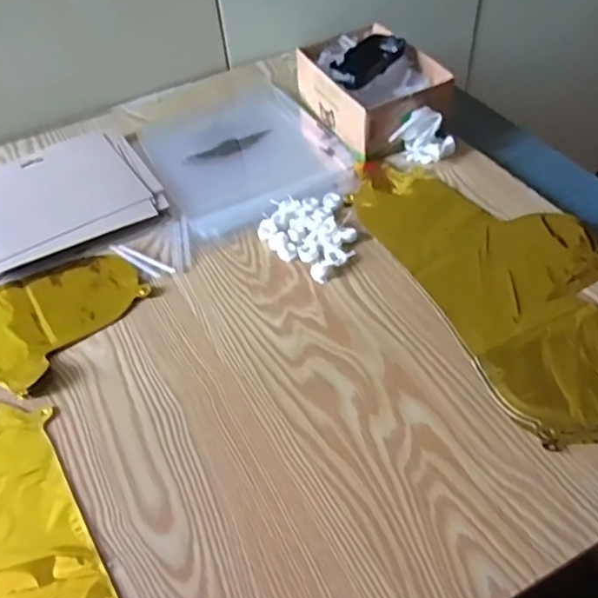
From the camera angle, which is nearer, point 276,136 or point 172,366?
point 172,366

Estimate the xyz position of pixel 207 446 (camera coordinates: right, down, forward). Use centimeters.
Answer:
(-7.7, 12.4, 47.8)

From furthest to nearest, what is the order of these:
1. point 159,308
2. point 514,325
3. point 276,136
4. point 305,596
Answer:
point 276,136
point 159,308
point 514,325
point 305,596

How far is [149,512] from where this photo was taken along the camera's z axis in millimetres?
440

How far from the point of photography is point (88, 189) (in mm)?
714

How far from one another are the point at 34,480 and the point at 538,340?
17.54 inches

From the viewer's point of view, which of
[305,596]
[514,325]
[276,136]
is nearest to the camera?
[305,596]

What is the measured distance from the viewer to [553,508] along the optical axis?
0.419 meters

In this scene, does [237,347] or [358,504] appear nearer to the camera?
[358,504]

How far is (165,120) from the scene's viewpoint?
83.7 cm

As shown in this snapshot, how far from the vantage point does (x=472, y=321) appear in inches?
21.55

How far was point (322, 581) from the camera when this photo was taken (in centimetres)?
39.4

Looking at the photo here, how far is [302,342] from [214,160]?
0.320 meters

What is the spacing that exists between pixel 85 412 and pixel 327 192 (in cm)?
36.7

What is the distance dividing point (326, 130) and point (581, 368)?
453 mm

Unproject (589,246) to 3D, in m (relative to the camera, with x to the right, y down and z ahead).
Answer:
(0.297, -0.052, 0.605)

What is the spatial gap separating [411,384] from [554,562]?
0.579 feet

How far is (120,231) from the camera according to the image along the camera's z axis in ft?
2.211

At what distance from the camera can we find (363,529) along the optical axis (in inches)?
16.46

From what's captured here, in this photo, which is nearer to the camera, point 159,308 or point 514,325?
point 514,325

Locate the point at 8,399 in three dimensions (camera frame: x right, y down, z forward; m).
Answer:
(-0.263, 0.091, 0.521)

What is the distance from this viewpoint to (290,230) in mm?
647

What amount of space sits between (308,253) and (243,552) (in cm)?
31.9
